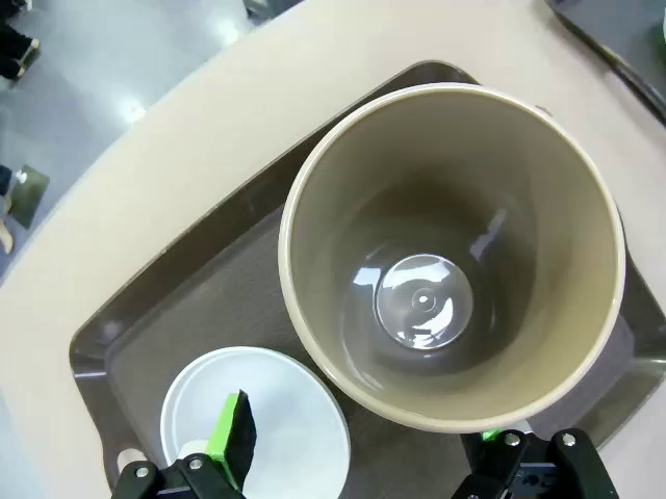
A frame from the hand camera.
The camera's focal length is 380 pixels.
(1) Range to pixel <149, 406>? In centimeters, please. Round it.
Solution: About 24 cm
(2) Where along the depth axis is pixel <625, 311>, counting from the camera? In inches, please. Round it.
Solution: About 8 in
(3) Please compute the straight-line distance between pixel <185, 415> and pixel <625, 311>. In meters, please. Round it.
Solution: About 0.31 m
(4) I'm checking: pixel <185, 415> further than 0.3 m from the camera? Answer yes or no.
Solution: No
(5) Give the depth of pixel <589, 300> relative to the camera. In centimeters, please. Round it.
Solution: About 10 cm
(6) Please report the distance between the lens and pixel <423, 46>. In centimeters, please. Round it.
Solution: About 28 cm
